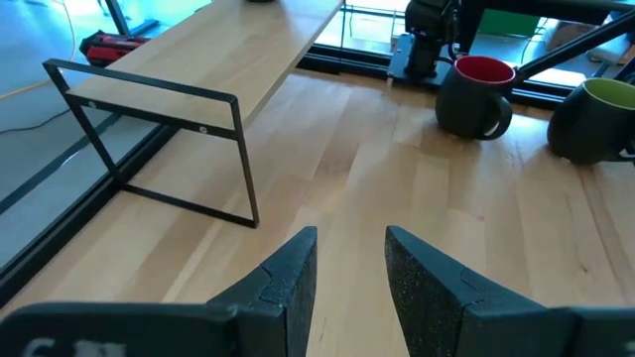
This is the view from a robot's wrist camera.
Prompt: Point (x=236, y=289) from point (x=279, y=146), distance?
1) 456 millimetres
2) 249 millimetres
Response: 1

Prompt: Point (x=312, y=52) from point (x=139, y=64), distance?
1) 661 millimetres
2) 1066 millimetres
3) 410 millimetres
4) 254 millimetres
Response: 3

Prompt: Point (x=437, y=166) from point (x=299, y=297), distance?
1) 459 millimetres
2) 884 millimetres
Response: 1

